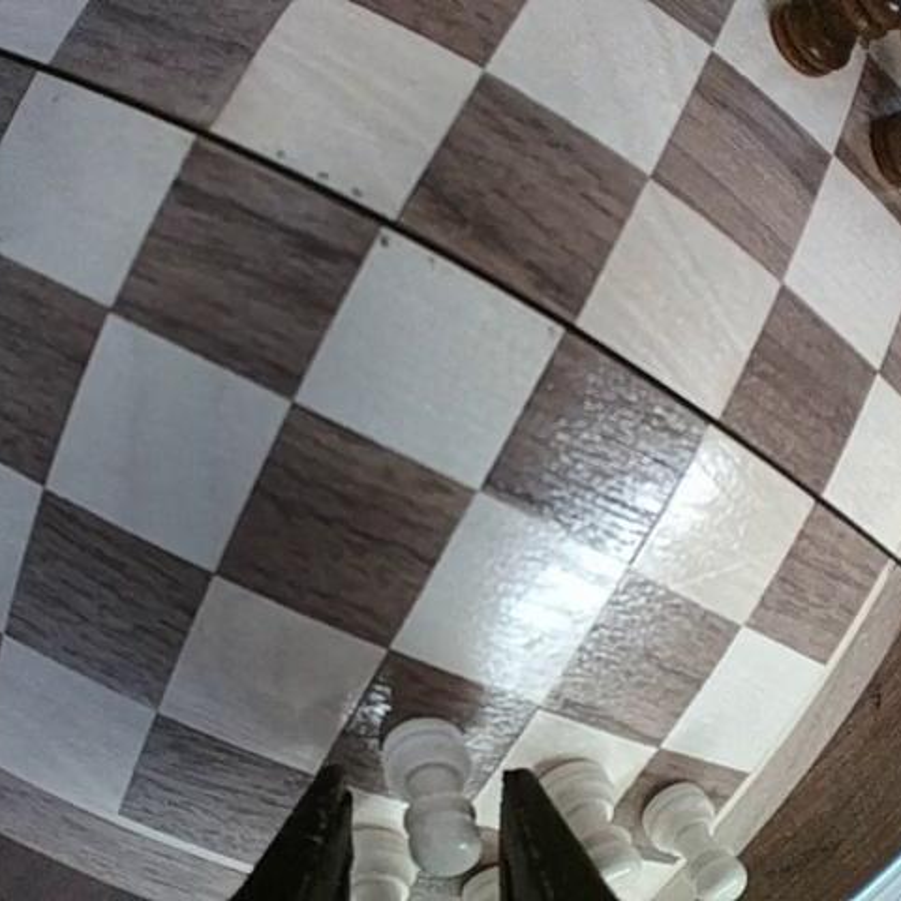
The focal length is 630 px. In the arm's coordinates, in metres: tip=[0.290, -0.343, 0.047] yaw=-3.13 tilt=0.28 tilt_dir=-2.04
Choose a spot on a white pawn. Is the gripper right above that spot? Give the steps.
White pawn: pixel (680, 815)
Spot straight below the gripper: (427, 797)
Gap right in the picture ≈ 0.055 m
Gap up in the picture ≈ -0.023 m
Picture right, in the arm's axes = (cos(yaw), sin(yaw)) = (cos(-3.13), sin(-3.13)) = (-1.000, -0.012)
Picture up, in the arm's axes = (-sin(yaw), cos(yaw)) = (0.012, -1.000)
Move = gap right · picture right + gap up · picture up = 0.055 · (-1.000, -0.012) + (-0.023) · (0.012, -1.000) = (-0.055, 0.022) m
New position = tip + move = (0.290, -0.343) + (-0.055, 0.022) = (0.235, -0.321) m
Length of the move = √((-0.055)² + 0.022²) = 0.059 m
Lined up (within 0.02 m)? 0.059 ≥ 0.02, so no
